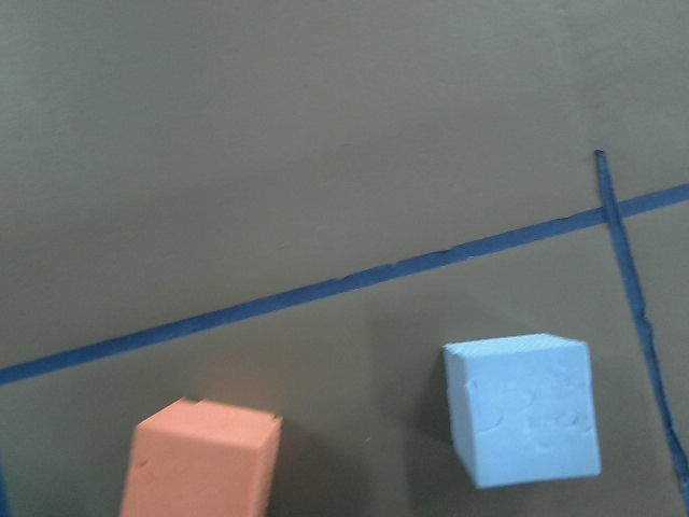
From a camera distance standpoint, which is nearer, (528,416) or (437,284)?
(528,416)

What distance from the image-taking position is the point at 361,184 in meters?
0.270

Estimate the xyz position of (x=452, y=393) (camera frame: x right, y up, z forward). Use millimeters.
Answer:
(55, -67, 254)

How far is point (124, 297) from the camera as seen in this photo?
27.2cm

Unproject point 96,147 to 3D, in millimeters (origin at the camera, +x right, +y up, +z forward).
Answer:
(-134, 62, 270)

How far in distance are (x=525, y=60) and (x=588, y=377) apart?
0.537 feet

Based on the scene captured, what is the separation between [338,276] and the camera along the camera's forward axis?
0.887 ft

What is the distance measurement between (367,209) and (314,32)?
97mm

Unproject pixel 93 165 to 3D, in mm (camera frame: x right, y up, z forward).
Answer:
(-136, 52, 271)

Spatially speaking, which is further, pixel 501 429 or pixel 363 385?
pixel 363 385

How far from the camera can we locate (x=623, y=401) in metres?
0.266

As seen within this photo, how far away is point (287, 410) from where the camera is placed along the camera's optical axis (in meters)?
0.270

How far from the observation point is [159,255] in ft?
0.893

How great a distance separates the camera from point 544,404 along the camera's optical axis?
8.47 inches

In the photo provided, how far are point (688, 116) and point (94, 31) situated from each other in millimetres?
318

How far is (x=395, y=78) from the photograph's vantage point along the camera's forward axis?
0.875ft

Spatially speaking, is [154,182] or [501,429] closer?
[501,429]

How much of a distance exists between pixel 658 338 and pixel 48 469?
1.098 ft

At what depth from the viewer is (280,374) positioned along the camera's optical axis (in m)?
0.270

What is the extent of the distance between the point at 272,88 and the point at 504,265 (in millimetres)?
156

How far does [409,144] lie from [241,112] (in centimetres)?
9.2
